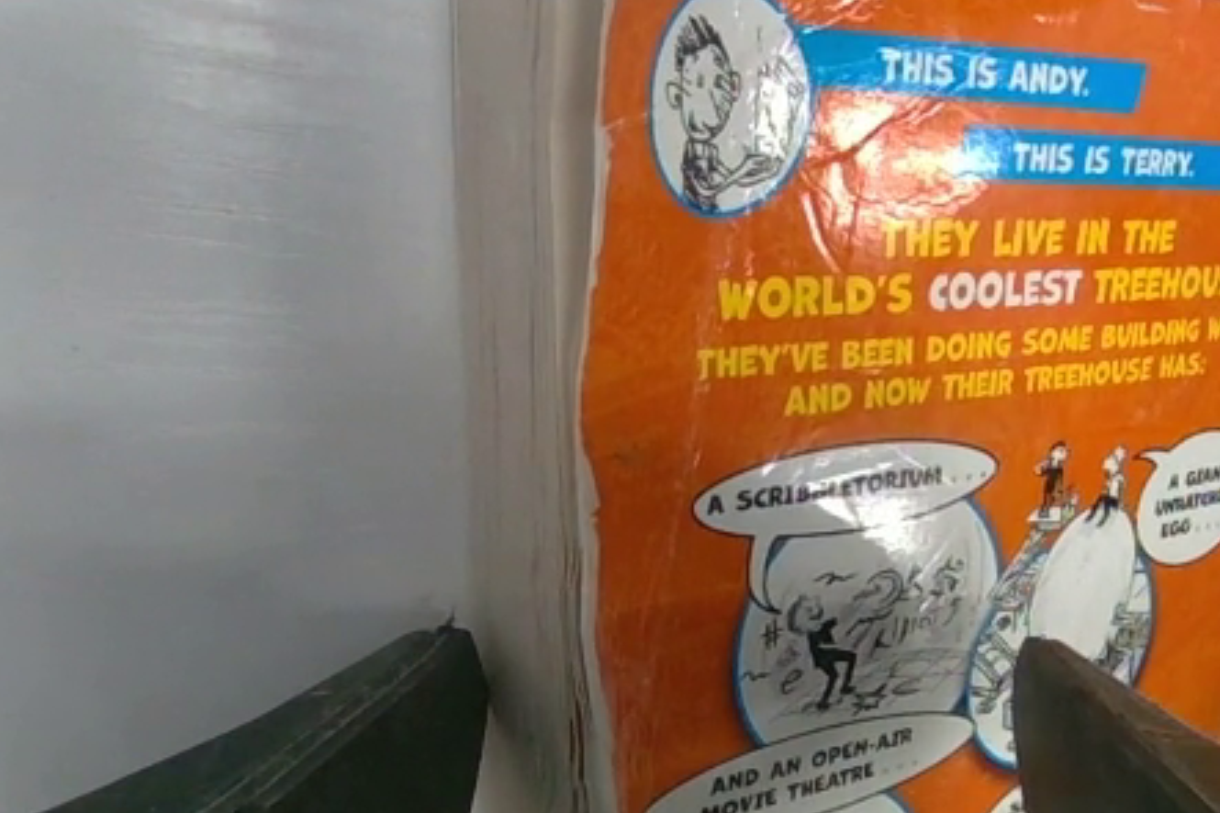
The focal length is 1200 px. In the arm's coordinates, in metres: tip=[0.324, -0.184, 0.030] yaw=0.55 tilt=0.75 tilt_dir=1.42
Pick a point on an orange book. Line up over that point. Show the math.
Orange book: at (899, 194)
Going straight down, the gripper lands at: (743, 655)
Error right in the image: about 0.016 m
Error up in the image: about 0.056 m
Image right, in the arm's axes = (cos(yaw), sin(yaw)) = (cos(0.55), sin(0.55)) = (0.853, 0.523)
Image up, in the arm's axes = (-sin(yaw), cos(yaw)) = (-0.523, 0.853)
Move = error right * image right + error up * image up = 0.016 * (0.853, 0.523) + 0.056 * (-0.523, 0.853) = (-0.016, 0.056) m
New position = tip + move = (0.324, -0.184) + (-0.016, 0.056) = (0.308, -0.128) m
Length of the move = sqrt((-0.016)^2 + 0.056^2) = 0.058 m
Lined up before moving (within 0.02 m)? 0.058 >= 0.02, so no
